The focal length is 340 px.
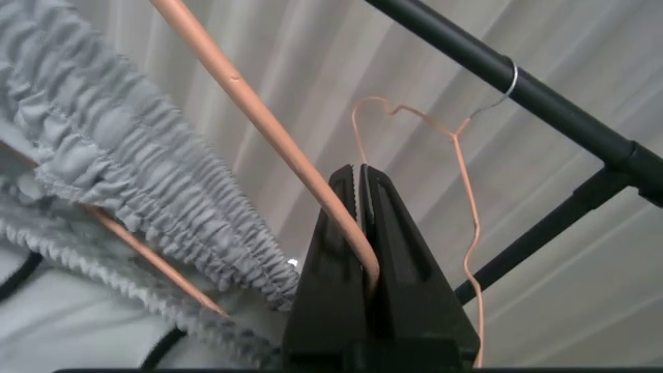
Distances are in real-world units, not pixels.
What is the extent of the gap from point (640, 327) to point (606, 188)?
1.027 meters

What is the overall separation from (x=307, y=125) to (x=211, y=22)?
0.423 m

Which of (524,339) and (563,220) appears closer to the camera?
(563,220)

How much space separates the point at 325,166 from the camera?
109.2cm

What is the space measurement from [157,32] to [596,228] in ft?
4.626

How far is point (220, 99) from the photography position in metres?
1.126

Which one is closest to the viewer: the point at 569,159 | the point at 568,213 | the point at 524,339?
the point at 568,213

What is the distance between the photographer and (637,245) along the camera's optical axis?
86.2cm

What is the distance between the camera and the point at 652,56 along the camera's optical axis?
0.696 meters

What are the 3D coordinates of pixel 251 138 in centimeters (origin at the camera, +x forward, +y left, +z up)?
(114.5, 26.7, 16.4)

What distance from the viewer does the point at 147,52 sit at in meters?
1.121

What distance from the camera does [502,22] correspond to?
76.0 cm

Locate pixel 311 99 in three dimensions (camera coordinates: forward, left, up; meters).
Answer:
(1.016, 0.055, 0.262)

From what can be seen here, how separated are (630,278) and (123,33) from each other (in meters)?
1.732

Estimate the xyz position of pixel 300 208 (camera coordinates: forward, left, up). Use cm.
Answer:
(120.8, 10.2, -8.0)

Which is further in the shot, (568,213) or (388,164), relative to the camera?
(388,164)

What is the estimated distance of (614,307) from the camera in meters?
0.953

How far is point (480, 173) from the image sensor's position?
0.929m

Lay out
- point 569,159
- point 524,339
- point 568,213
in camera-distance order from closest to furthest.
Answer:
point 568,213 → point 569,159 → point 524,339

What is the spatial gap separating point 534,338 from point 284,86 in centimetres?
115.6

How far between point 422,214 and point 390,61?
0.459 metres

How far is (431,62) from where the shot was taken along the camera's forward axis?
2.783 ft
